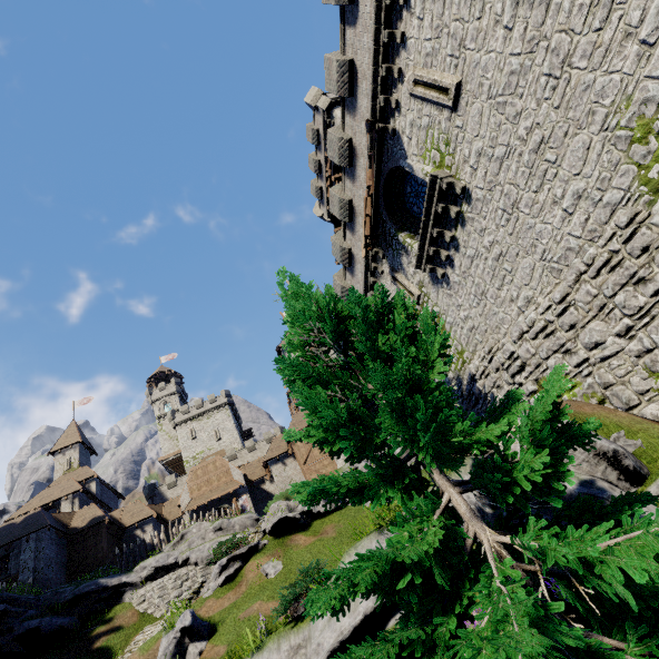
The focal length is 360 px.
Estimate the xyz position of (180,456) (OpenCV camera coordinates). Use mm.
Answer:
(-26341, 22609, 61853)

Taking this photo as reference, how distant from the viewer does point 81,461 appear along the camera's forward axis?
45.0m

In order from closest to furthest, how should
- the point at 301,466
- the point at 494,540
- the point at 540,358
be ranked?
1. the point at 494,540
2. the point at 540,358
3. the point at 301,466

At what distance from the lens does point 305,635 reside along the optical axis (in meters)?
9.11

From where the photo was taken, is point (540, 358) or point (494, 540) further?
point (540, 358)

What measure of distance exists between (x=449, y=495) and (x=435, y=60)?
524 inches

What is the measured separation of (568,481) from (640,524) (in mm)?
594

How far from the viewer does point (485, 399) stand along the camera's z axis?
48.0 ft

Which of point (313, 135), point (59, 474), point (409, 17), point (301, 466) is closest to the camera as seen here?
point (409, 17)

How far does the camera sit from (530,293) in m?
11.7

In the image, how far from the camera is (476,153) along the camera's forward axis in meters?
11.7

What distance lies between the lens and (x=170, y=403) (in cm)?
6984

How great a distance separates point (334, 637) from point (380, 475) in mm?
6216

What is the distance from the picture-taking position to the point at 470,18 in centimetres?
1033

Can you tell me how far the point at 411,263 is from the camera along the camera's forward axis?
1713 cm

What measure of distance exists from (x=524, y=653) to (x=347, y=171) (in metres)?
19.5

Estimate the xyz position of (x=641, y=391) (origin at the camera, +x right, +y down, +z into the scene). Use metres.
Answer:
(7.44, 1.49, 8.68)

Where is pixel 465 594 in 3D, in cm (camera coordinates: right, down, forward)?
(131, 256, 341)

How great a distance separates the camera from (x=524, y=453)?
3.82 meters

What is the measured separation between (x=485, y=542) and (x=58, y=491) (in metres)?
46.6

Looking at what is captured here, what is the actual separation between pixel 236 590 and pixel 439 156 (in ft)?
69.3

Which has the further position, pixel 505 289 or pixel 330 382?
pixel 505 289
